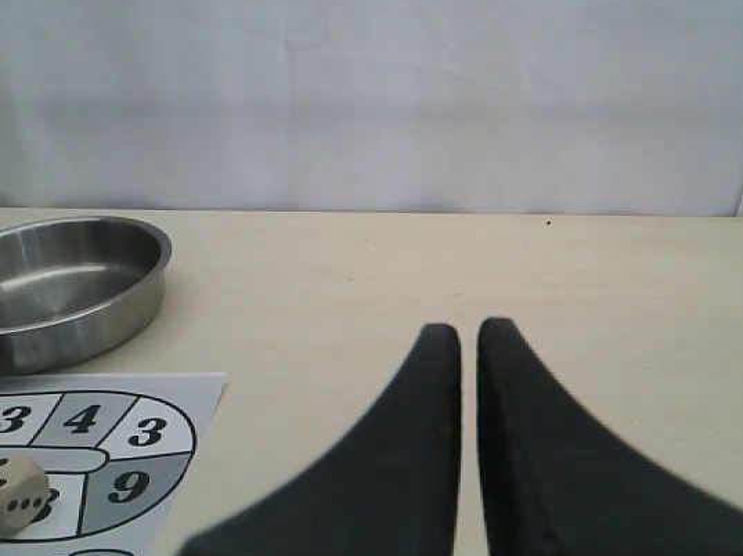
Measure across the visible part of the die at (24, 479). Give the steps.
True span ≈ 3.5 cm
Opposite edges: (24, 455), (24, 526)
Span in pixels = 526 - 455 = 71 px
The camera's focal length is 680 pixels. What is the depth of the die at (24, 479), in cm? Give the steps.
Depth = focal length · true span / span in pixels = 680 · 3.5 / 71 = 33.5 cm
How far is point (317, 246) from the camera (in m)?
0.65
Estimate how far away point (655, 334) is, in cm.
52.0
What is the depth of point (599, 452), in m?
0.07
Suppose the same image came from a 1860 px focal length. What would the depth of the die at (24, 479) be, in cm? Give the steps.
Depth = focal length · true span / span in pixels = 1860 · 3.5 / 71 = 91.7 cm
